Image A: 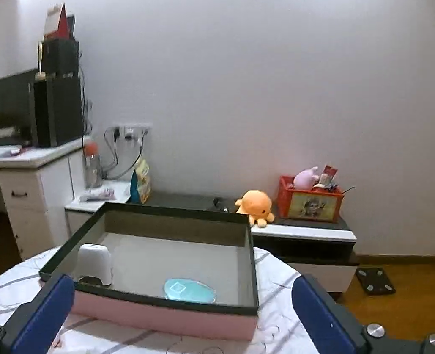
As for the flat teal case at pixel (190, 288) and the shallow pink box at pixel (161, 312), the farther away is the flat teal case.
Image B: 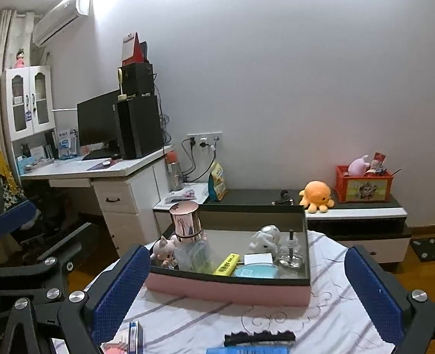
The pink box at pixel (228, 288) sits 31.4 cm from the camera.
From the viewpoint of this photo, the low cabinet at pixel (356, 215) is 101.6 cm away.
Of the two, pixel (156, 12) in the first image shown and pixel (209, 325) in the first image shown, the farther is pixel (156, 12) in the first image shown.
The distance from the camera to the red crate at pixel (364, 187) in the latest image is 110.3 cm.
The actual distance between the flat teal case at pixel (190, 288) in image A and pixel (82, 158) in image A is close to 124.0 cm.
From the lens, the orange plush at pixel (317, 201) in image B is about 113.2 cm away.
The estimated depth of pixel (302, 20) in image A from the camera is 117.0 cm.
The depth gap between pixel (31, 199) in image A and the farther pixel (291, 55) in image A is 27.1 cm.
